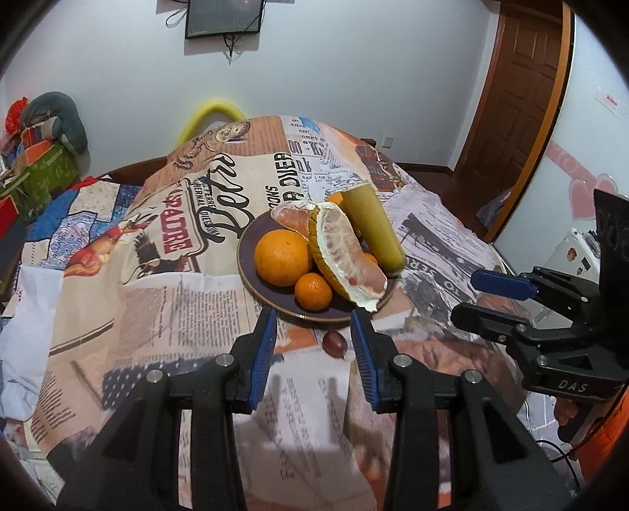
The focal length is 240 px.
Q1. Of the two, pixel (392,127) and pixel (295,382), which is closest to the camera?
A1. pixel (295,382)

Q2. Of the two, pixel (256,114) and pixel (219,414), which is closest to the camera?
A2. pixel (219,414)

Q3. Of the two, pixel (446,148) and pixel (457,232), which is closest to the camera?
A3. pixel (457,232)

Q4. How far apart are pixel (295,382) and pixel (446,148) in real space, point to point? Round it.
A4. 2.5 meters

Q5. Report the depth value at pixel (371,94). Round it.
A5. 1.4 meters

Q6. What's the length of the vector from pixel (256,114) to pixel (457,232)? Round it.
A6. 1.3 meters

